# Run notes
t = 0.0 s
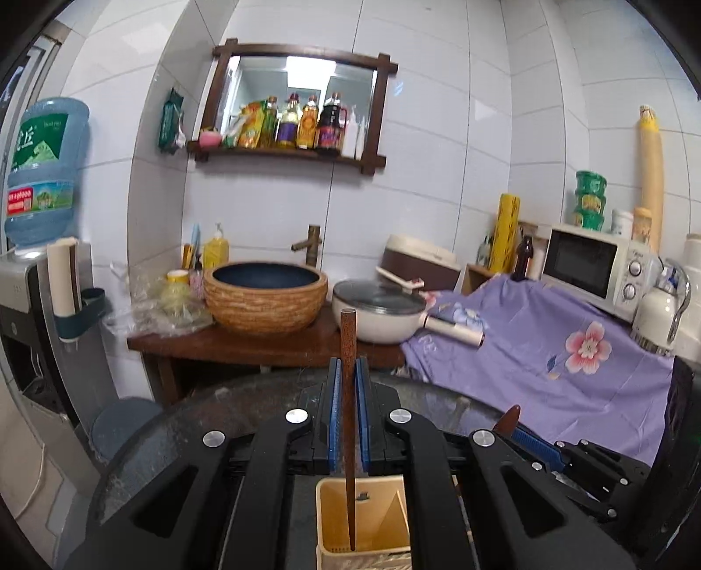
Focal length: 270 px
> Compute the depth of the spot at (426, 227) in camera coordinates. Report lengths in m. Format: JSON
{"value_m": 1.123}
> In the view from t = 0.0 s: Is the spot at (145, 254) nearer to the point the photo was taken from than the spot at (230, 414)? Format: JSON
{"value": false}
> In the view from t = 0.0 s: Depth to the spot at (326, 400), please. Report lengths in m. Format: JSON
{"value_m": 0.088}
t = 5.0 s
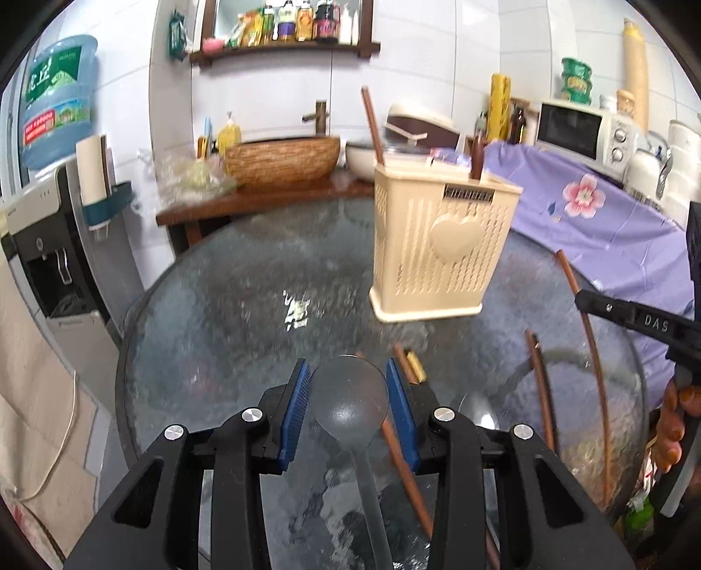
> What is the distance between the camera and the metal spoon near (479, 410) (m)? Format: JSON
{"value_m": 0.175}
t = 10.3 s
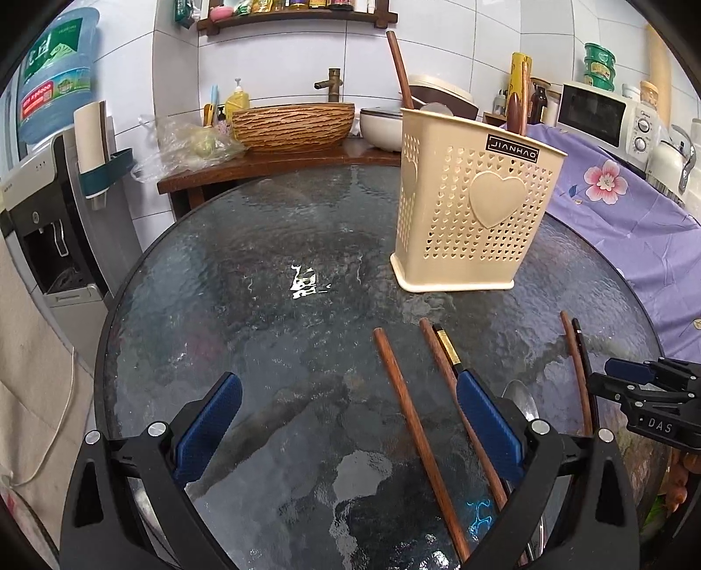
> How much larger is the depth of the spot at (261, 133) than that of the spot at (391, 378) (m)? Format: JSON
{"value_m": 0.420}
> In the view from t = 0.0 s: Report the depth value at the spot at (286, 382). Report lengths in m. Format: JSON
{"value_m": 0.543}
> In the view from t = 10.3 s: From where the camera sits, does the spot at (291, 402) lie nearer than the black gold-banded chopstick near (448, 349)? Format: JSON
{"value": true}
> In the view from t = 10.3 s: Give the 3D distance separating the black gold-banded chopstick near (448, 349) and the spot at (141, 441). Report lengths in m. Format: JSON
{"value_m": 0.191}
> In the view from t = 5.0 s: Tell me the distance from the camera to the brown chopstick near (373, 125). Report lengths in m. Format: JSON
{"value_m": 0.226}
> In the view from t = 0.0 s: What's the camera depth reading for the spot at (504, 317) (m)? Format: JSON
{"value_m": 0.860}
